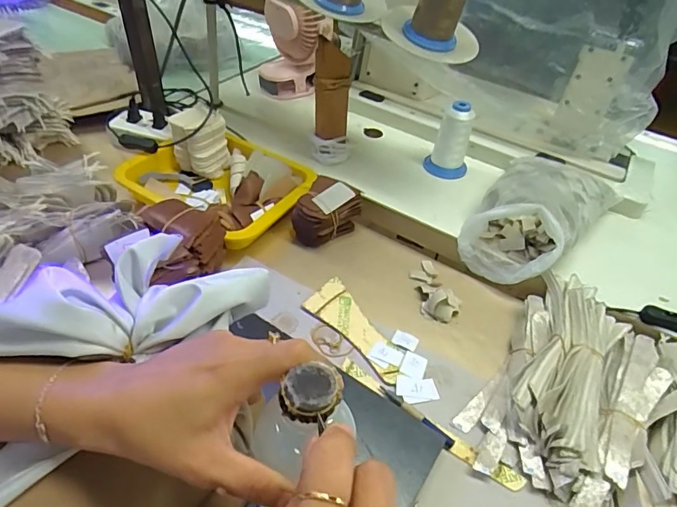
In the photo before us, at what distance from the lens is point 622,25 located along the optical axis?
680 millimetres

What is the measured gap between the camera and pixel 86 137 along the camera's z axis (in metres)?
0.782

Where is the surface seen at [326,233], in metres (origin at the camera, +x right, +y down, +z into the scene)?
(-0.016, -0.027, 0.625)

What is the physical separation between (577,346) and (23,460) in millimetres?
503

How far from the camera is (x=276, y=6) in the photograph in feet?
2.686

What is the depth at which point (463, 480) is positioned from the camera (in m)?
0.422

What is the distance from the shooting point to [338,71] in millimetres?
628

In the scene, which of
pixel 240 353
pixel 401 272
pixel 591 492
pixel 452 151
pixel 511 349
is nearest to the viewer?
pixel 240 353

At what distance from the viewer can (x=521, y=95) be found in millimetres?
962

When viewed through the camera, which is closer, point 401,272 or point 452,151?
point 401,272

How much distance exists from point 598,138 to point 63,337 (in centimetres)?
79.3

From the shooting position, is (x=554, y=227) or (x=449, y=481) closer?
(x=449, y=481)

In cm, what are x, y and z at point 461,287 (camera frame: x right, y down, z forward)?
(16.0, 4.4, 59.3)

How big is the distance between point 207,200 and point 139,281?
0.370 metres

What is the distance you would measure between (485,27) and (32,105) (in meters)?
0.888

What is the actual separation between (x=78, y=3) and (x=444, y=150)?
39.07 inches

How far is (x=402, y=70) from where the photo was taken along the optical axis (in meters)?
0.885

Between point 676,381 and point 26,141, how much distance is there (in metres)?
0.931

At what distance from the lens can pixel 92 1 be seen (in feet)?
3.609

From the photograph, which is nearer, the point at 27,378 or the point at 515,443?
the point at 27,378

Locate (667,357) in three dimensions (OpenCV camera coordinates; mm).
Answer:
(358, 113, 495)

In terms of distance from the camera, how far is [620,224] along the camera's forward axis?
66.5cm

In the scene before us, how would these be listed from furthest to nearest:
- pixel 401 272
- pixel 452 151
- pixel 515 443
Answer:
1. pixel 452 151
2. pixel 401 272
3. pixel 515 443
